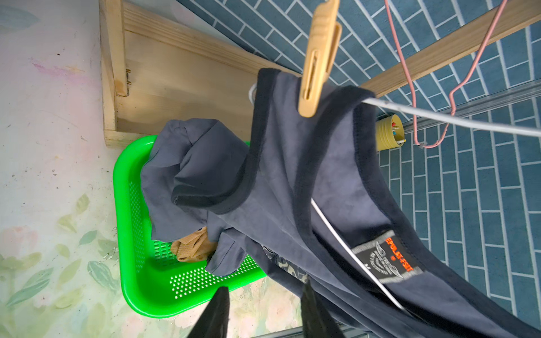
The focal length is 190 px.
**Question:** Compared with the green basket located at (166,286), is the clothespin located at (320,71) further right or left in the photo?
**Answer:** right

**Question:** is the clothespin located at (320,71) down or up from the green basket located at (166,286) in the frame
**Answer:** up

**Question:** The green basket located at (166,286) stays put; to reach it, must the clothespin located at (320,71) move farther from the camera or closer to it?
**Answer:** farther

